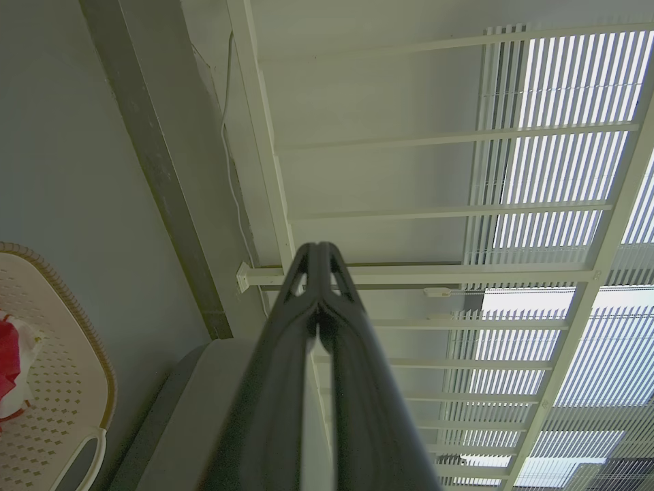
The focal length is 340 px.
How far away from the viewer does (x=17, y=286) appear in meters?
0.339

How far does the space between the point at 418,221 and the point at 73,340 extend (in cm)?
87.8

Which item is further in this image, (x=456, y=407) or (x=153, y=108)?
(x=456, y=407)

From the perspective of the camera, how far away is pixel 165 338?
2.443ft

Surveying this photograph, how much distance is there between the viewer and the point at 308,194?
101.3cm

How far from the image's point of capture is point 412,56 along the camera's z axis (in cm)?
81.8

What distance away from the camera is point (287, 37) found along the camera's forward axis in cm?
81.2

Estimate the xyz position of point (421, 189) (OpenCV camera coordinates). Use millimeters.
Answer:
(266, -161, 956)

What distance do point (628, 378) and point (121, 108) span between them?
1.814 meters

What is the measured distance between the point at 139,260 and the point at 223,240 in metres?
0.263

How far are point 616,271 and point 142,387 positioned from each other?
1360mm

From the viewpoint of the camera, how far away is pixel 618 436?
1.421m

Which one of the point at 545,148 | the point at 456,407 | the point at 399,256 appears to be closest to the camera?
the point at 545,148

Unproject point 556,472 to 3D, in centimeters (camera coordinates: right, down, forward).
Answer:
(108.1, 107.0, 159.4)

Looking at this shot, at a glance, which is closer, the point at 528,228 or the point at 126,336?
the point at 126,336

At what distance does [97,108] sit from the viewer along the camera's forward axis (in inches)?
22.03

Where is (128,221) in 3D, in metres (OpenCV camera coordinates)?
(-0.400, -0.048, 0.638)

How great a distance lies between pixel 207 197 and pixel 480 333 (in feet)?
3.130

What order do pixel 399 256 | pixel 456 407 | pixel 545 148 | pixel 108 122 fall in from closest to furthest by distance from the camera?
pixel 108 122 → pixel 545 148 → pixel 399 256 → pixel 456 407

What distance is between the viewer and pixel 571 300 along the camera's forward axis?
1001 mm

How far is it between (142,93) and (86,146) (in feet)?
0.482

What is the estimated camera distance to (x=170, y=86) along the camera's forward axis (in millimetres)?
670

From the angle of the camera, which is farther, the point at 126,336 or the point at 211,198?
the point at 211,198
